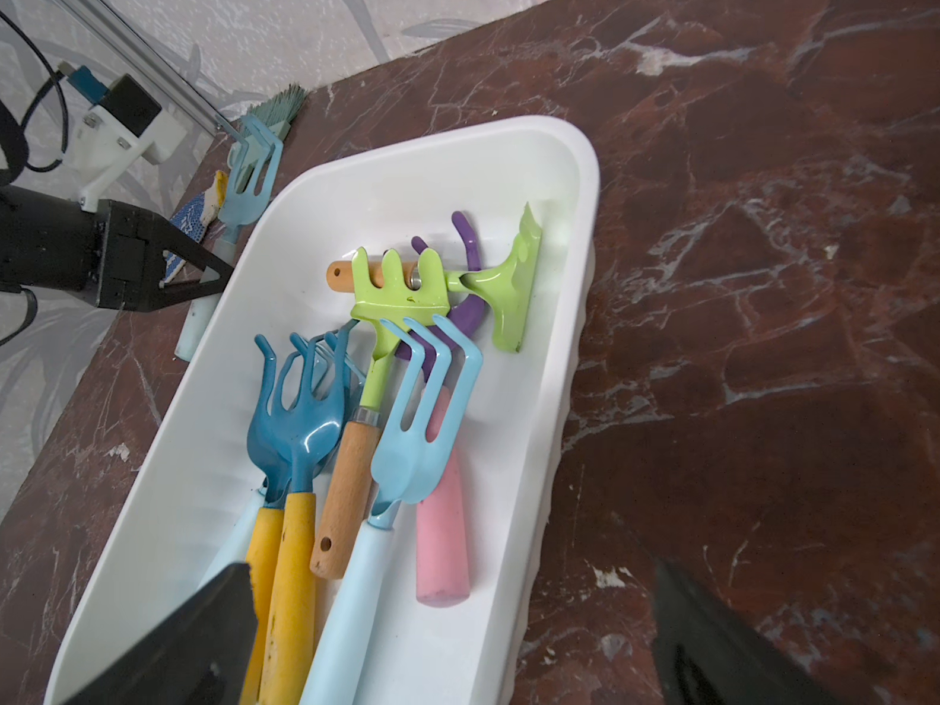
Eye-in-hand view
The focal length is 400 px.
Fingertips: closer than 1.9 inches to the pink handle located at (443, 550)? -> No.
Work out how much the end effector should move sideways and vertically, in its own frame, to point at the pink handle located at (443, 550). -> 0.1 inches left, 2.9 inches down.
